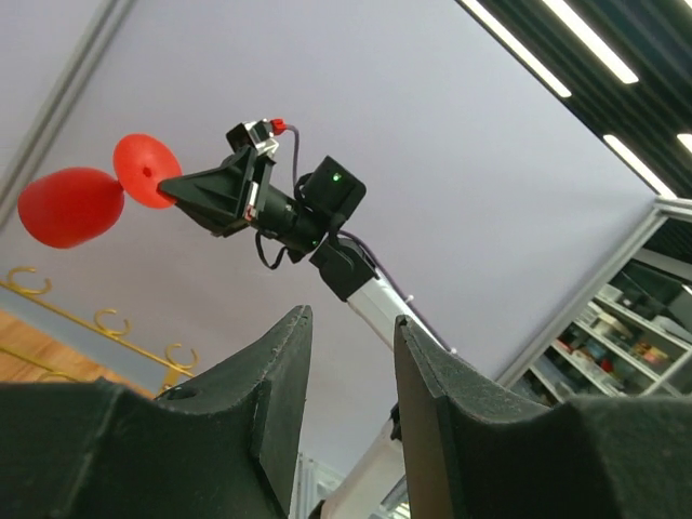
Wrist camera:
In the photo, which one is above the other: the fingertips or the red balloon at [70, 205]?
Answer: In the photo, the red balloon at [70, 205] is above the fingertips.
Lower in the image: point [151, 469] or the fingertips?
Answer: Point [151, 469] is lower in the image.
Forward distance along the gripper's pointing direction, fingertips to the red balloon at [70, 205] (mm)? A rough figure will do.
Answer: Close to 227 mm.
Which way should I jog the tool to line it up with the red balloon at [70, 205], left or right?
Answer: I'd say left.
